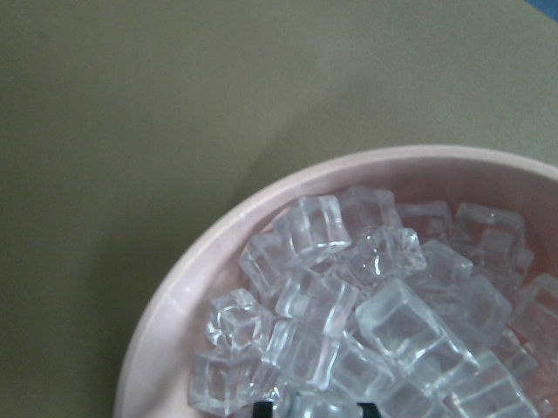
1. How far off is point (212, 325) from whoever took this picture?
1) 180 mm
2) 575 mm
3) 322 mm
1
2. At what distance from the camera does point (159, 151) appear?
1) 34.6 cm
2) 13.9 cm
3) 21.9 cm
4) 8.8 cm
3
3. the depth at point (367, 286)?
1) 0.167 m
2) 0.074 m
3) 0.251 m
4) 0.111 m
1
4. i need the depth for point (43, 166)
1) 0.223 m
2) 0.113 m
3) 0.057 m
1
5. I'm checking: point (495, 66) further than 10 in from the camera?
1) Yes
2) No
2
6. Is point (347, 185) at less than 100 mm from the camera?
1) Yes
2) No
2
